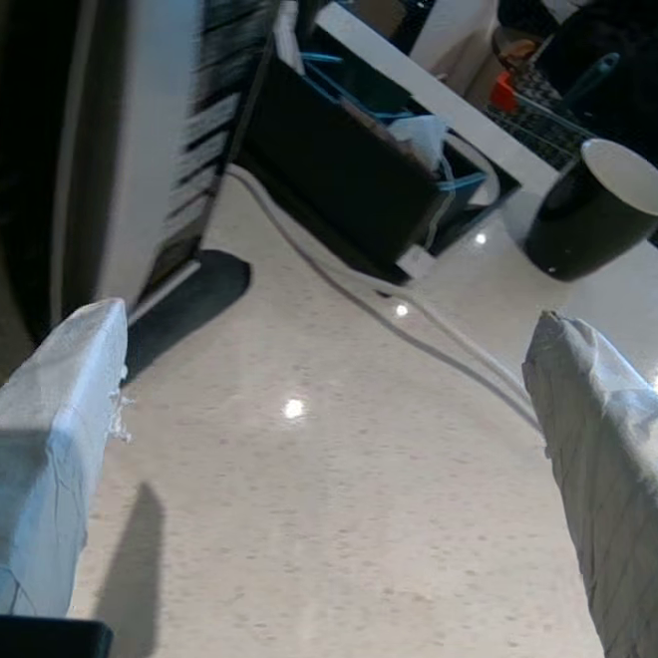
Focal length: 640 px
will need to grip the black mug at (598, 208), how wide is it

Maybe 8.6 centimeters.

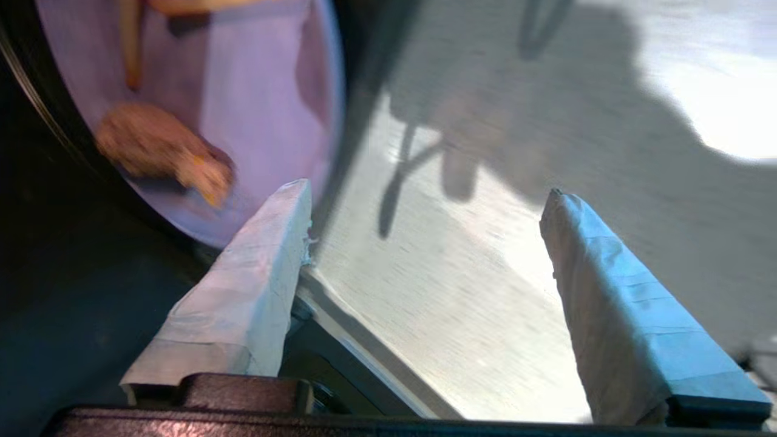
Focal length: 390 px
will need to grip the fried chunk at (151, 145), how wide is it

Maybe 3.7 centimeters.

